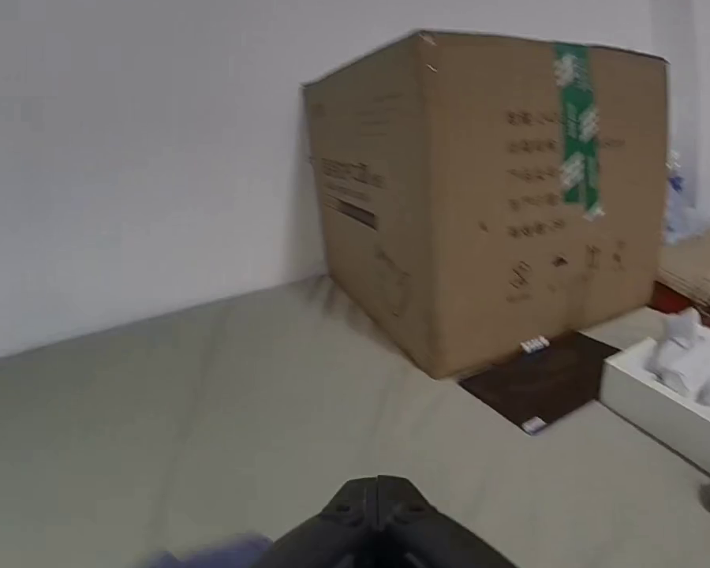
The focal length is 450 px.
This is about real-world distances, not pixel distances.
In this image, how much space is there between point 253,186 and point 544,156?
2.293ft

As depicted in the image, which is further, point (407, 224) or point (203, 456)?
point (407, 224)

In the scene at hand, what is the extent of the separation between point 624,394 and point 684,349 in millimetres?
103

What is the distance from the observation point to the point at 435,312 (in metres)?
0.623

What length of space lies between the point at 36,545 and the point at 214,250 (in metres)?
0.787

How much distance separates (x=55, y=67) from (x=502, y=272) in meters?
1.035

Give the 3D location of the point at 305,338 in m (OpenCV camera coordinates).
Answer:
(-0.092, 0.102, 0.827)

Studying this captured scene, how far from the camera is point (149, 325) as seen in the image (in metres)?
0.980

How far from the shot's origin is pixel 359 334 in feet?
2.701

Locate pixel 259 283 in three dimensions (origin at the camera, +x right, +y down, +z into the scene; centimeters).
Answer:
(-24.5, -0.2, 113.0)

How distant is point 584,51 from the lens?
0.565 metres

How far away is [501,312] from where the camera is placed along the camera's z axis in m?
0.651

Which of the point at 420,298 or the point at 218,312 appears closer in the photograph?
the point at 420,298

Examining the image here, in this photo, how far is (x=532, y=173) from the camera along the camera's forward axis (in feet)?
1.946

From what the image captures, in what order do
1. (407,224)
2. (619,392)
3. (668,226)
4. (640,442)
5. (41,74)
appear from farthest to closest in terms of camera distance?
(668,226), (41,74), (407,224), (619,392), (640,442)

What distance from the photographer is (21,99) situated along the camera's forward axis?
2.605 ft

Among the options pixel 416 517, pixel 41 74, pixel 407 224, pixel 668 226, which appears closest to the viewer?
pixel 416 517

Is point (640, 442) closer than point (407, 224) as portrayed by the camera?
Yes

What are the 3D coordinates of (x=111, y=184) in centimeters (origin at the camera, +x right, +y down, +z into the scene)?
(-56.7, -23.3, 93.5)

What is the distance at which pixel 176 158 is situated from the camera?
974 mm

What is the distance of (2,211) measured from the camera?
2.776 ft

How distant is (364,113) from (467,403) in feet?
1.566

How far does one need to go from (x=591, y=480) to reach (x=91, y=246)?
1081mm
